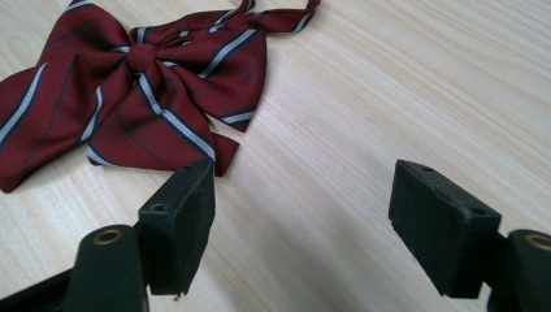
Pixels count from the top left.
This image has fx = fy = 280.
1. Camera distance of pixel (22, 112), in inches? Roughly is fine. Answer in JSON.
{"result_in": 6}
2. Camera distance of pixel (356, 190), in inches? Roughly is fine. Answer in JSON.
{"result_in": 5}
3. Camera distance of pixel (471, 182), in inches? Roughly is fine. Answer in JSON.
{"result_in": 5}
